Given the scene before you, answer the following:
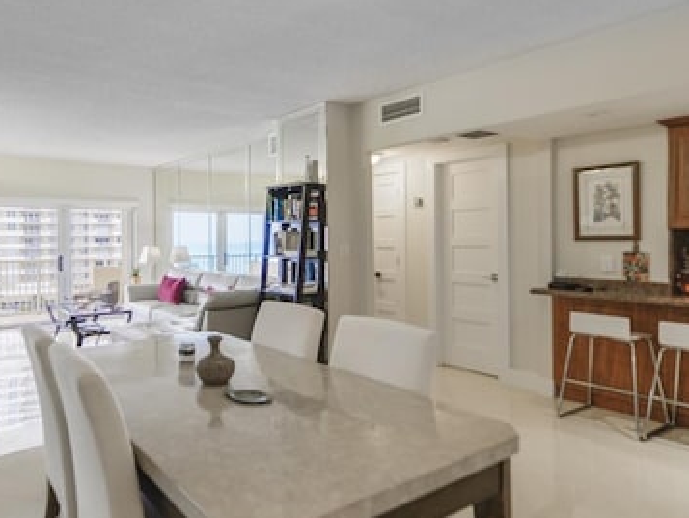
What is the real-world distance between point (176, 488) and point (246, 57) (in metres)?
2.90

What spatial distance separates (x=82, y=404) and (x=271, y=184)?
433 centimetres

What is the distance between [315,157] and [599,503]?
3.33m

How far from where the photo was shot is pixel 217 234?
7.05m

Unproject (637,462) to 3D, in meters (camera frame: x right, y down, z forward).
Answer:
(1.57, 1.13, 3.40)

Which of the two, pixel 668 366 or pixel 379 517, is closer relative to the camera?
pixel 379 517

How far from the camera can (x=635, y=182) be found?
4.36 m

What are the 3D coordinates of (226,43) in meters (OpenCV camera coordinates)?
(-0.75, -1.34, 3.10)

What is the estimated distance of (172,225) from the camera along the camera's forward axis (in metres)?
7.97

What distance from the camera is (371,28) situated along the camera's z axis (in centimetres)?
304

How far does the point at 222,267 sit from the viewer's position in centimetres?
689

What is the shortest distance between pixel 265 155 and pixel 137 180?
3083mm

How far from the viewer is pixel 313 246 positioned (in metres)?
4.75

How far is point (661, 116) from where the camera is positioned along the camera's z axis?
158 inches

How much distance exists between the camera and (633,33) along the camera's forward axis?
3230 mm

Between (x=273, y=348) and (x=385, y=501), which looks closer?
(x=385, y=501)

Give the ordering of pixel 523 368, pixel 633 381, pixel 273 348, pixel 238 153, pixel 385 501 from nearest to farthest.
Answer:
pixel 385 501 < pixel 273 348 < pixel 633 381 < pixel 523 368 < pixel 238 153

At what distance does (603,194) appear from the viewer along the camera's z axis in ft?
14.7

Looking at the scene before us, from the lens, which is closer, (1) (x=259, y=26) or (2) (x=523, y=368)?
(1) (x=259, y=26)

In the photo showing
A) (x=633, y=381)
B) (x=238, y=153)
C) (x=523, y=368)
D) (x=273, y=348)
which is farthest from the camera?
(x=238, y=153)

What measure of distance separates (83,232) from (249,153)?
3.27 metres

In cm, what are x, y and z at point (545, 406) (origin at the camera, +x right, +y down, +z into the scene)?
(141, 108, 434)

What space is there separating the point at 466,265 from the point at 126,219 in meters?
5.37
